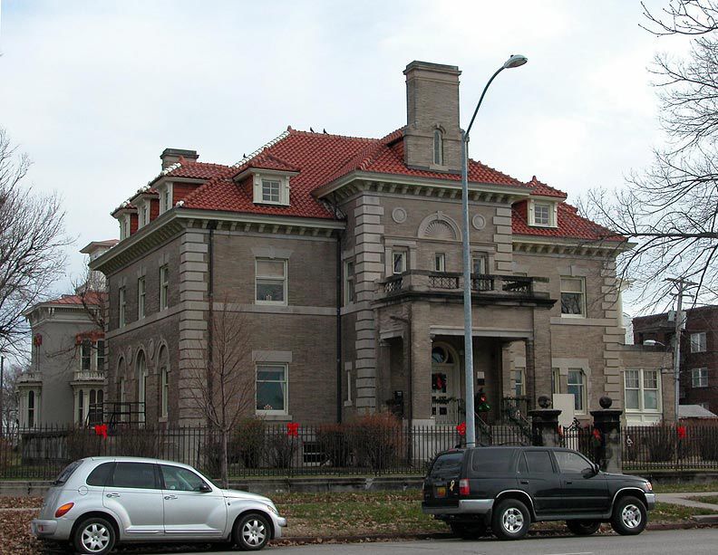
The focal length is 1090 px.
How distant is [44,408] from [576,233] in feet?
144

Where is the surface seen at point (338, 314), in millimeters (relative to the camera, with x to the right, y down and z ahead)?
(-791, 1442, 42438)

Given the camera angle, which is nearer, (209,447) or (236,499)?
(236,499)

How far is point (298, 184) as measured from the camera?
43562 mm

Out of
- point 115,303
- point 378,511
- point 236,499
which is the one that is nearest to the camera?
point 236,499

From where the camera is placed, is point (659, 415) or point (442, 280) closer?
point (442, 280)

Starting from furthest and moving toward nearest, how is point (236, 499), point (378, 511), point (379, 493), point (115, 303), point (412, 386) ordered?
point (115, 303), point (412, 386), point (379, 493), point (378, 511), point (236, 499)

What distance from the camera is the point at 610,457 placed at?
3119cm

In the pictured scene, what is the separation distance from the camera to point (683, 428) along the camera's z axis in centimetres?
3653

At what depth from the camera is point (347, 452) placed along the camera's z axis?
33.7m

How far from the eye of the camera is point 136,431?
108ft

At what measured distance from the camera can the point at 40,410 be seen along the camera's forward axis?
77875 millimetres

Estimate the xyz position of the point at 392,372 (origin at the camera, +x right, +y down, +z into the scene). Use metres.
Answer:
(1.25, 3.50, 40.28)

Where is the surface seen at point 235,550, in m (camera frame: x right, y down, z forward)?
(-2.22, 4.89, 19.62)

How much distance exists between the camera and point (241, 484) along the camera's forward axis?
2870cm

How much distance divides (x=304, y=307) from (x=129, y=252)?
31.6 feet

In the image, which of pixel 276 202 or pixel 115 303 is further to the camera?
pixel 115 303

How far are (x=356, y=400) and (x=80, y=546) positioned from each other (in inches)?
924

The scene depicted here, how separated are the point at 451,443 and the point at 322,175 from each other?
13.8 metres

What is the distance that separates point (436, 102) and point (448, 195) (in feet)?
11.8

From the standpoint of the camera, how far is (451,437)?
3556 cm

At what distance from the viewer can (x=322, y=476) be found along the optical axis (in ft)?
98.8

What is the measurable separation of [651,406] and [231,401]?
24.8 metres
